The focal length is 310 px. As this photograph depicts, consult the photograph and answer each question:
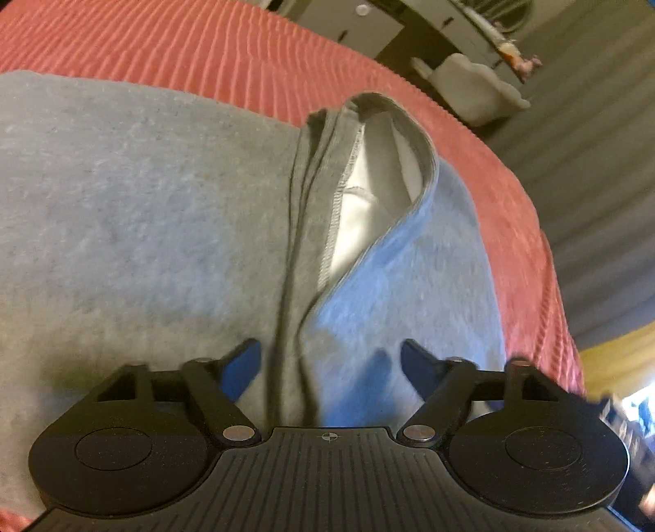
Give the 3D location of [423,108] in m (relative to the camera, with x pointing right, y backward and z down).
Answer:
(0.168, -0.456, -0.280)

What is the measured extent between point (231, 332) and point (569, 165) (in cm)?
163.1

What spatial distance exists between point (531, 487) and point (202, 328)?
132 mm

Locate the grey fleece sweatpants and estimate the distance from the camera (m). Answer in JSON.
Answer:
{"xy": [143, 228], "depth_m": 0.125}

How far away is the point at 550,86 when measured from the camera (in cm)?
113.3

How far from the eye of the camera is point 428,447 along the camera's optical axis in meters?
0.059

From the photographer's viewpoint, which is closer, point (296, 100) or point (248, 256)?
point (248, 256)

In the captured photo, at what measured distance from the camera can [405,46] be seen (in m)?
1.158

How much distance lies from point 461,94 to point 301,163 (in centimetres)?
138.2

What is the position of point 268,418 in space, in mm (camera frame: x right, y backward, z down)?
(-25, -123, 65)

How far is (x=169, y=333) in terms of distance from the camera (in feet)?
0.393

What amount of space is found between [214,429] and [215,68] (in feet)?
0.889

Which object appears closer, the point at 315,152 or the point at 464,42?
the point at 315,152

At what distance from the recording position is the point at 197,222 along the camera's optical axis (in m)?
0.143

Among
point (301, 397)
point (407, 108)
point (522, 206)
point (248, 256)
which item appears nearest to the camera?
point (301, 397)

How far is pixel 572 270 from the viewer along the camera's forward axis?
1.042m

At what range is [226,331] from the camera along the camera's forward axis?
132 millimetres

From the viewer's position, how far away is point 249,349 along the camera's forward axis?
0.116m
